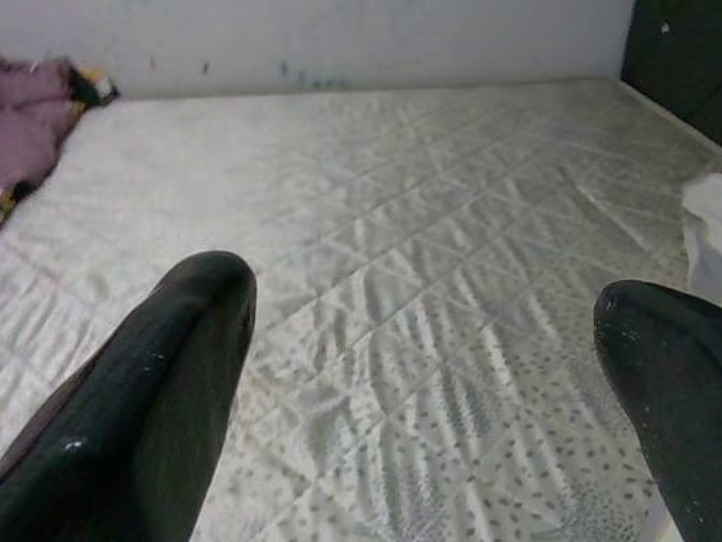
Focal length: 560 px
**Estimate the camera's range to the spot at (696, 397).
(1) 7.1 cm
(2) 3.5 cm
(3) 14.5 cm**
(1)

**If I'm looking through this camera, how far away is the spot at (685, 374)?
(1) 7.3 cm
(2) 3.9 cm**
(1)

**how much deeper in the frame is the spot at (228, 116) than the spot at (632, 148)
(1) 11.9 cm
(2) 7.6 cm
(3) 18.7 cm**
(3)

